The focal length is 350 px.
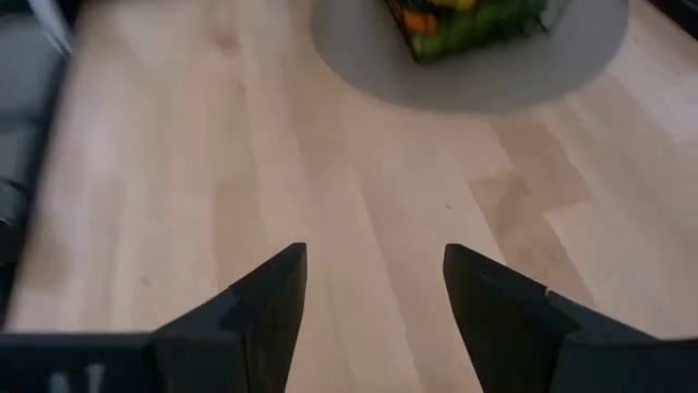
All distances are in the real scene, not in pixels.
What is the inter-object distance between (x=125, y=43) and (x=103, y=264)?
33.2cm

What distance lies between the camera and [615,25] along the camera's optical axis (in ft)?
1.265

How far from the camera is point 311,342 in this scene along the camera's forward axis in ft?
0.876

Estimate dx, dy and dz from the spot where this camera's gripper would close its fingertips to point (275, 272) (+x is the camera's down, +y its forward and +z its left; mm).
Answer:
(-1, -29, 27)

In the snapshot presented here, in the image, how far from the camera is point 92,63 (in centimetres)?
47.5

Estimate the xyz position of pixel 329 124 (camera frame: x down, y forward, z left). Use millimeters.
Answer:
(-73, 369, 19)

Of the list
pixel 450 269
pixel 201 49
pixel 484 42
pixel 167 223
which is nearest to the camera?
pixel 450 269

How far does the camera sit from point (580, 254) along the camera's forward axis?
275 millimetres

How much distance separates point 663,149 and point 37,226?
0.596 metres

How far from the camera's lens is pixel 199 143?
1.242ft

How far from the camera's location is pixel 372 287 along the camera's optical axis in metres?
0.282

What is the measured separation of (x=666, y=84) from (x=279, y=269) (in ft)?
1.427

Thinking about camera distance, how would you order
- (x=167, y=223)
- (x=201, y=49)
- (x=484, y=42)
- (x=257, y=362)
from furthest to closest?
(x=201, y=49) → (x=484, y=42) → (x=167, y=223) → (x=257, y=362)

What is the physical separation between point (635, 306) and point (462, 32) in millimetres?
291

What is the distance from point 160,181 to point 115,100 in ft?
0.513

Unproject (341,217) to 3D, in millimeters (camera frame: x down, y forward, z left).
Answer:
(20, 315, 5)

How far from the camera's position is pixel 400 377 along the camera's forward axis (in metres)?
0.248

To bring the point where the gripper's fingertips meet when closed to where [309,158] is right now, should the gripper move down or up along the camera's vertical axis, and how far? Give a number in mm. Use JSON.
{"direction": "up", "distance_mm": 55}

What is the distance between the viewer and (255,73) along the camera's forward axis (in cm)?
42.1

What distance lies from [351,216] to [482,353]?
233mm

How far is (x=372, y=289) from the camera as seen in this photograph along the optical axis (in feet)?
0.922

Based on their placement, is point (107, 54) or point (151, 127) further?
point (107, 54)

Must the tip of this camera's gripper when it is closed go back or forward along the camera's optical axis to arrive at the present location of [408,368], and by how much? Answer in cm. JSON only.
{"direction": "forward", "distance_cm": 14.1}

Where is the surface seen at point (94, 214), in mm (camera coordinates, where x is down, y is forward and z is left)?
(19, 349, 252)

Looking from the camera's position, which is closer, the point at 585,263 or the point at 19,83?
the point at 585,263

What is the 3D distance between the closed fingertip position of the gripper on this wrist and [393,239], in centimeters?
19.3
